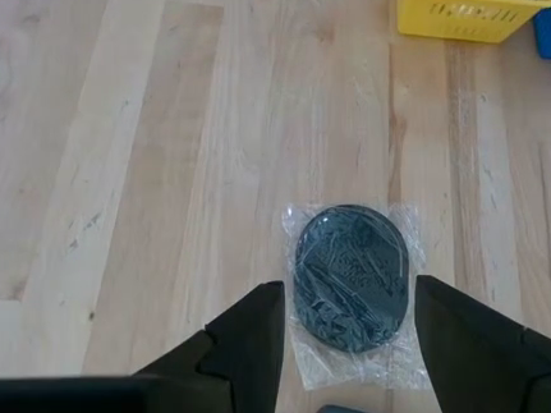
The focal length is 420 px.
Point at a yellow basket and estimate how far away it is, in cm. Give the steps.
Pixel: (437, 13)
Opposite edges: (398, 13), (536, 13)
Apparent span = 536 − 398 = 138 px
True span ≈ 9.9 cm
Depth = focal length × true span / apparent span = 420 × 9.9 / 138 = 30.1 cm
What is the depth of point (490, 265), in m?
0.287
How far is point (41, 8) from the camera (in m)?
0.325
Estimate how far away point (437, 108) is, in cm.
32.5
